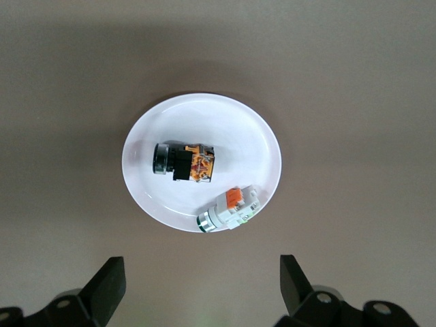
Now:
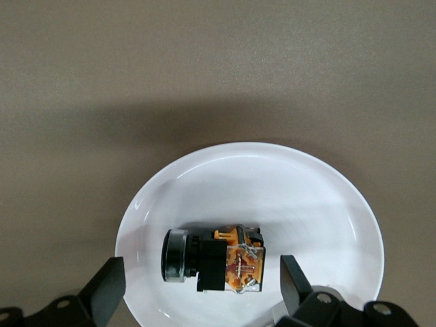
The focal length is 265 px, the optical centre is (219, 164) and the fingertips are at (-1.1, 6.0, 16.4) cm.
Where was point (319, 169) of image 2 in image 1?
[251, 114]
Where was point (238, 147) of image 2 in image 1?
[204, 96]
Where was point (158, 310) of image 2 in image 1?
[145, 193]
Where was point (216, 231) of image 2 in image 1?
[186, 146]
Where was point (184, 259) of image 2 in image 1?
[167, 162]
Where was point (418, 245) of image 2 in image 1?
[303, 165]
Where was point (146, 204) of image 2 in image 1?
[142, 126]
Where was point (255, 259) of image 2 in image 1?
[208, 163]
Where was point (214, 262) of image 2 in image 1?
[184, 163]
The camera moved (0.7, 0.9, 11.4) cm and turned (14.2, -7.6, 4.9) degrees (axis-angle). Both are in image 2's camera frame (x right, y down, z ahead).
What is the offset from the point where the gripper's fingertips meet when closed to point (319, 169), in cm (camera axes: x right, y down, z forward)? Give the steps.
Match in image 1: (251, 114)
Lens distortion: small
Without the rotation = (251, 114) rotated by (-14.2, 7.6, -4.9) degrees = (285, 176)
Shift in x = 285 - 319 = -34 px
Pixels from centre = 285 - 219 = 66 px
Depth = (focal length · move right - pixels from centre · move ahead) / shift = (265 · 0.7 - 66 · 11.4) / (-34) = (185.5 - 752.4) / (-34) = -566.9 / (-34) = 16.7 cm
Right of the camera = (x - centre x) · depth / focal length = (319 - 219) · 16.7 / 265 = 6.3 cm
Down from the camera = (y - centre y) · depth / focal length = (169 - 164) · 16.7 / 265 = 0.3 cm
From the fingertips = (right, down, depth) - fingertips = (6.3, 0.3, 16.7) - (-1.1, 6.0, 16.4) = (7.4, -5.7, 0.3) cm
Would the fingertips close on that exact spot? no
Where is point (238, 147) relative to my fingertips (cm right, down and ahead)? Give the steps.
Match in image 1: (204, 96)
Lens distortion: small
Without the rotation = (204, 96) rotated by (-14.2, 7.6, -4.9) degrees = (236, 163)
Shift in y = 163 - 147 = 16 px
Pixels from centre = 163 - 164 = -1 px
Depth = (focal length · move down - pixels from centre · move ahead) / shift = (265 · 0.9 - (-1) · 11.4) / 16 = (238.5 - (-11.4)) / 16 = 249.9 / 16 = 15.6 cm
Right of the camera = (x - centre x) · depth / focal length = (238 - 219) · 15.6 / 265 = 1.1 cm
Down from the camera = (y - centre y) · depth / focal length = (147 - 164) · 15.6 / 265 = -1.0 cm
From the fingertips = (right, down, depth) - fingertips = (1.1, -1.0, 15.6) - (-1.1, 6.0, 16.4) = (2.2, -7.0, -0.8) cm
Would the fingertips close on that exact spot? no
